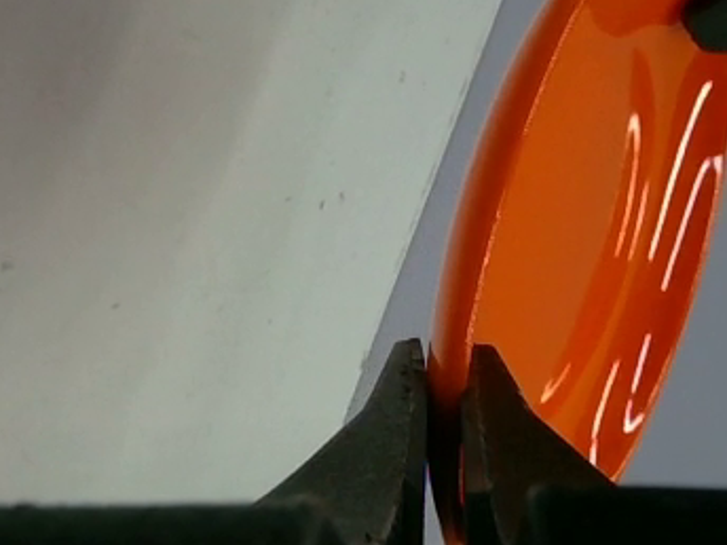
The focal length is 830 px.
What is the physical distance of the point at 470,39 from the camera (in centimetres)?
63.1

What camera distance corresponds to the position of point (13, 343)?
27.3 cm

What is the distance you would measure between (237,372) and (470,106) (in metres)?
0.34

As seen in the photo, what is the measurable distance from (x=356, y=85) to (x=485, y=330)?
1.059ft

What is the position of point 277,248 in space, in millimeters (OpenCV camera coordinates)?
(-43, -13, 434)

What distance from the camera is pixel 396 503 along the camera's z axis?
7.8cm

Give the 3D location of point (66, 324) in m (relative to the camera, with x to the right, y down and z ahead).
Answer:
(-0.100, 0.017, 0.295)

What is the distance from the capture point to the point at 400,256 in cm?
65.6

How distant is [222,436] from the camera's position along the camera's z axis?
45.3cm

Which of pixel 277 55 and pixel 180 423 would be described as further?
pixel 180 423

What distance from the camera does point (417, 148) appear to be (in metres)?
0.60

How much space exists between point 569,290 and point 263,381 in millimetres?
313

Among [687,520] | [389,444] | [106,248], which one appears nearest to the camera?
[687,520]

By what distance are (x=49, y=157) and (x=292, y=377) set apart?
285mm

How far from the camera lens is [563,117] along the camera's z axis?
0.16 meters

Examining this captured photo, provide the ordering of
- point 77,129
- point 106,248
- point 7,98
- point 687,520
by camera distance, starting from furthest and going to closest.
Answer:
point 106,248, point 77,129, point 7,98, point 687,520

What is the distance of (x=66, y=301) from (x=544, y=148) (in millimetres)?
190

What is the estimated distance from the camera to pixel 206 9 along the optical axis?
0.30 metres

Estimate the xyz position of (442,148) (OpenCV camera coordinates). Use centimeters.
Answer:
(6.5, -10.0, 66.4)

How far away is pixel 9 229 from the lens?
0.833ft

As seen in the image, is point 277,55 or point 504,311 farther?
point 277,55

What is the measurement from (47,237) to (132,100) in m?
0.05

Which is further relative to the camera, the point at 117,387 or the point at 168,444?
the point at 168,444
